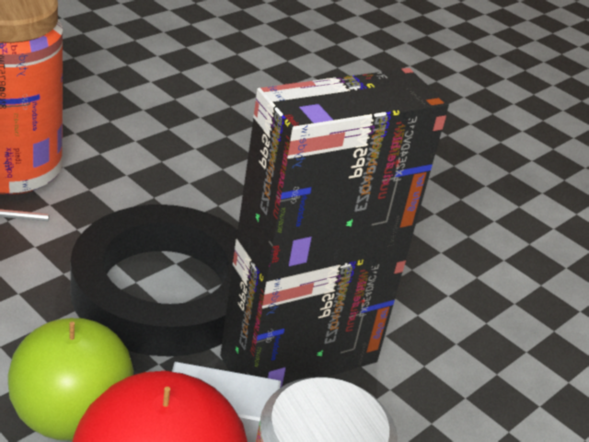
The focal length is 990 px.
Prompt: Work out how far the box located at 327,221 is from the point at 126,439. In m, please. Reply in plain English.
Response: They're about 0.14 m apart.

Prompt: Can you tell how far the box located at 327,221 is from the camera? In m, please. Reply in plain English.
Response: It's about 0.49 m away.

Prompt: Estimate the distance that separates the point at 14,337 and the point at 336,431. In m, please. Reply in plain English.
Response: About 0.26 m.

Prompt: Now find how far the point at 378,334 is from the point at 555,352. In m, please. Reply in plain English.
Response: Estimated: 0.13 m.

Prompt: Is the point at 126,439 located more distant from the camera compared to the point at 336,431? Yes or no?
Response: Yes.

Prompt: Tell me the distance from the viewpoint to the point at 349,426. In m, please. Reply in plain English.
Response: Depth: 0.37 m.

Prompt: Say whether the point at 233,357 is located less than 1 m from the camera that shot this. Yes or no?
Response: Yes.

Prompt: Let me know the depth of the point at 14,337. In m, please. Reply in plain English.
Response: Approximately 0.56 m.

